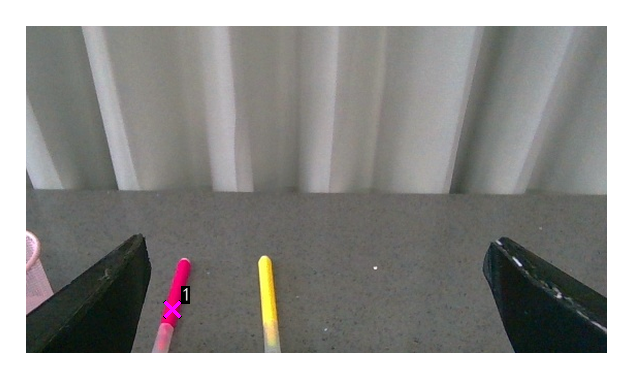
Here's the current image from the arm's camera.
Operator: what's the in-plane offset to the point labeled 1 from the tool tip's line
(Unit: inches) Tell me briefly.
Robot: Move 4.7 in left and 11.3 in down.
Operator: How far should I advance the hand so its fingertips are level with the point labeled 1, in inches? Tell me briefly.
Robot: The point labeled 1: 8.6 in.
